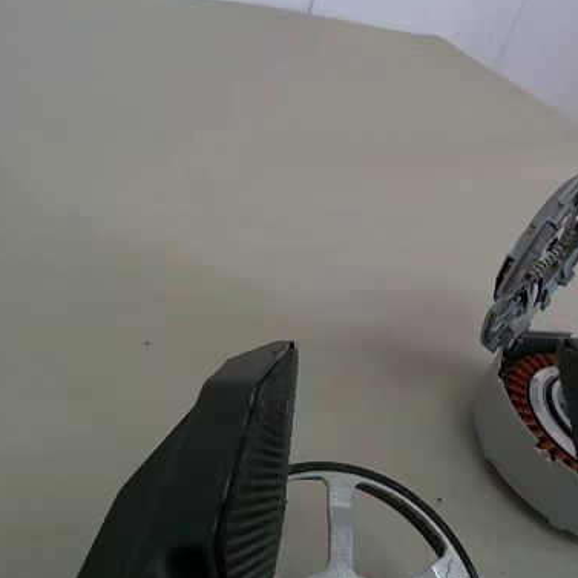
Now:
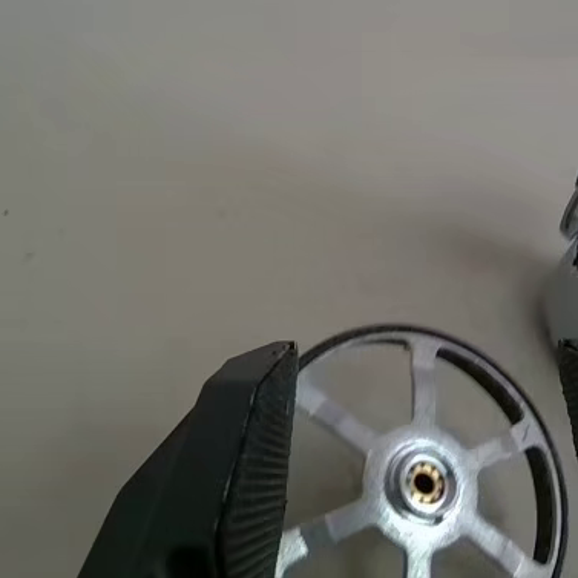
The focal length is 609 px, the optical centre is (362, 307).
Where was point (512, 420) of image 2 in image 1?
[436, 554]
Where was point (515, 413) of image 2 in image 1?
[439, 546]
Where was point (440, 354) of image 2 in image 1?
[360, 488]
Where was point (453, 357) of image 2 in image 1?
[373, 491]
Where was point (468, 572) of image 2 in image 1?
out of view
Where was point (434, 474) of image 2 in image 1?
out of view
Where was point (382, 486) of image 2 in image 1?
out of view
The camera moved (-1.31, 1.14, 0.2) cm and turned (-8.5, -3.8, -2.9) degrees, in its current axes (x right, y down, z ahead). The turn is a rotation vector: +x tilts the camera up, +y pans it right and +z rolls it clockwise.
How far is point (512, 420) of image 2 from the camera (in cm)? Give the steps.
Match in image 1: (436, 554)
Lens distortion: small
Without the rotation = (436, 554) rotated by (8.5, 3.8, 2.9) degrees = (463, 460)
Parallax in x = 463 − 512 = -49 px
Pixels from centre = 463 − 362 = 101 px
Depth = (focal length × move right − pixels from centre × move ahead) ÷ parallax = (609 × (-1.31) − 101 × 0.2) ÷ (-49) = (-797.79 − 20.2) ÷ (-49) = -817.99 ÷ (-49) = 16.7 cm
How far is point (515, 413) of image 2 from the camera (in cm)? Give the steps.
Match in image 1: (439, 546)
Lens distortion: small
Without the rotation = (439, 546) rotated by (8.5, 3.8, 2.9) degrees = (466, 453)
Parallax in x = 466 − 515 = -49 px
Pixels from centre = 466 − 362 = 104 px
Depth = (focal length × move right − pixels from centre × move ahead) ÷ parallax = (609 × (-1.31) − 104 × 0.2) ÷ (-49) = (-797.79 − 20.8) ÷ (-49) = -818.59 ÷ (-49) = 16.7 cm
